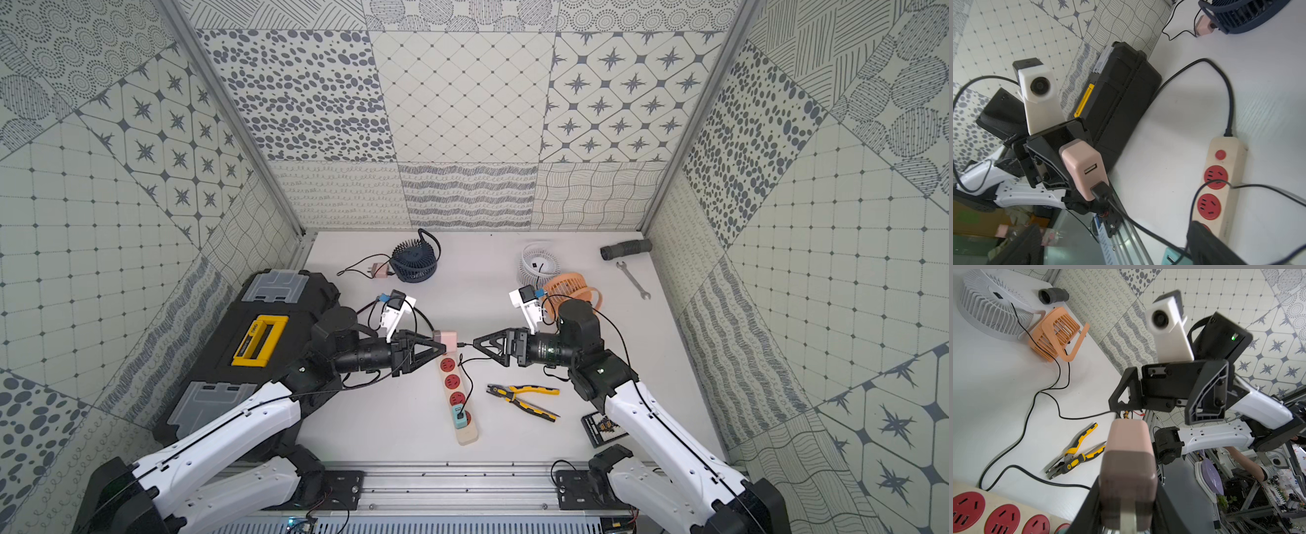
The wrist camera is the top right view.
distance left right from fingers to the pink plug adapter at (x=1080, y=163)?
Left by 2.9 cm
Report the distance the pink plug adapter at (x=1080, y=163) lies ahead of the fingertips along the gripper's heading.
5.0 cm
